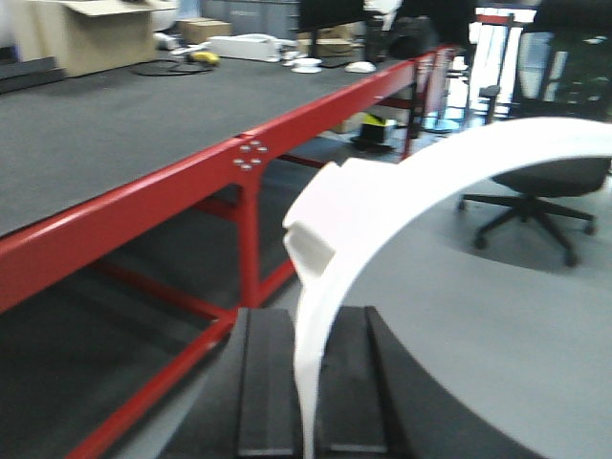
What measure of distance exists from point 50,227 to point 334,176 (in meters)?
0.78

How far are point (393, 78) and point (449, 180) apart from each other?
1874 millimetres

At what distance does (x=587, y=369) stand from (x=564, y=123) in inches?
65.70

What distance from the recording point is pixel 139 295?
5.813 ft

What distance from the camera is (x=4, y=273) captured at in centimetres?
72.7

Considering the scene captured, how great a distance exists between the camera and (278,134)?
1278 millimetres

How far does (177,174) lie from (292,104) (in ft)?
1.72

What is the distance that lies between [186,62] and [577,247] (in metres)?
1.82

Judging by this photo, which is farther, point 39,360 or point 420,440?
point 39,360

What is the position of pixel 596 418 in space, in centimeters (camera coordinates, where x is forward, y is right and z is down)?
(132.6, 80.2, 56.9)

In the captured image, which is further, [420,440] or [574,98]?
[574,98]

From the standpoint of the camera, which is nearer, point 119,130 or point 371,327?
point 371,327

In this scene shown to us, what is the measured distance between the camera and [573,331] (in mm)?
1626

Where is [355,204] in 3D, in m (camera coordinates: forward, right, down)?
(0.110, 0.011, -0.002)

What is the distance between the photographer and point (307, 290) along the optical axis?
0.11 m

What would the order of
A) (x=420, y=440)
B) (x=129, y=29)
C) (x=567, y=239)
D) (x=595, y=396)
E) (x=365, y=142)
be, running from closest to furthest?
(x=420, y=440) → (x=595, y=396) → (x=129, y=29) → (x=567, y=239) → (x=365, y=142)

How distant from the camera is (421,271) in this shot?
193.4 cm

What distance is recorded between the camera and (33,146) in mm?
1117

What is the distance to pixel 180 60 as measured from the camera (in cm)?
192.4

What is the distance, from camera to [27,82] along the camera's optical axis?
1555 mm

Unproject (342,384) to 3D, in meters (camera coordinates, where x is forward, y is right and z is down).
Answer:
(0.088, 0.007, 0.032)

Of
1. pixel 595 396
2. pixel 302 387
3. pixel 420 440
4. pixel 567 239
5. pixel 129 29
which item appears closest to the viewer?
pixel 420 440

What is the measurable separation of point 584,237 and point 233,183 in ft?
5.72
